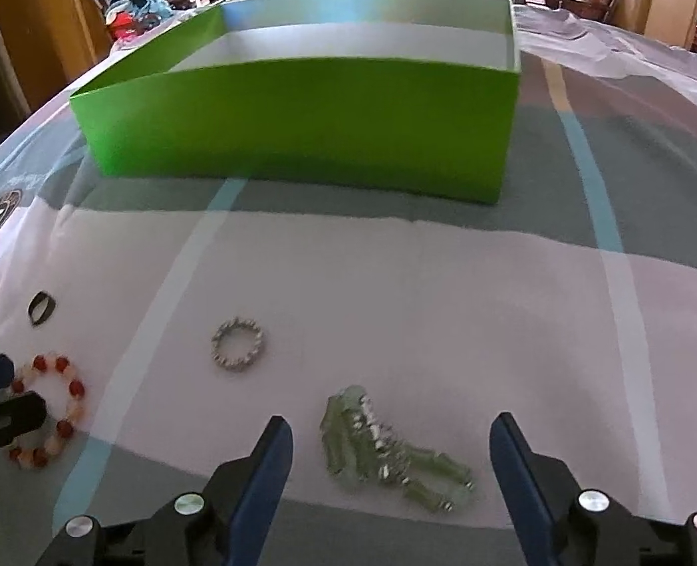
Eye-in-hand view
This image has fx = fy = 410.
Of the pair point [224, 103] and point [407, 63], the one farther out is point [224, 103].
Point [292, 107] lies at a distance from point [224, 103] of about 4cm.
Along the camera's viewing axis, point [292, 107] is 18cm out.
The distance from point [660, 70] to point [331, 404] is 57cm.
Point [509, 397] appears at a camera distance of 13cm.
